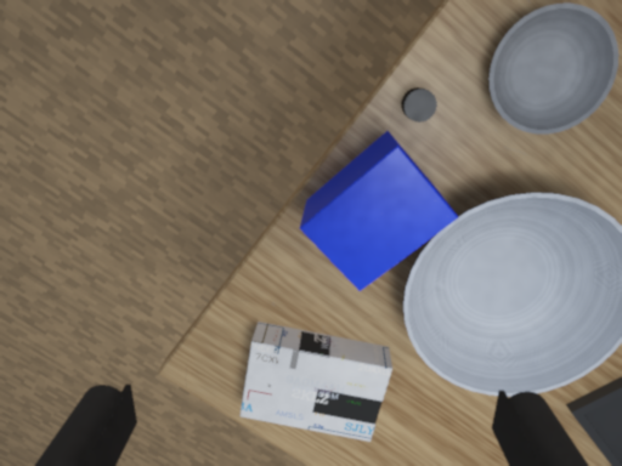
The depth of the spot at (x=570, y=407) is 40.0 centimeters.
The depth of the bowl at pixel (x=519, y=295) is 36.5 centimeters.
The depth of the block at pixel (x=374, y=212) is 28.4 centimeters.
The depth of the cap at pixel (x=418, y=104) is 30.4 centimeters.
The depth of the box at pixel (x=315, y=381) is 37.6 centimeters.
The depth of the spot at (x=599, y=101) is 29.6 centimeters.
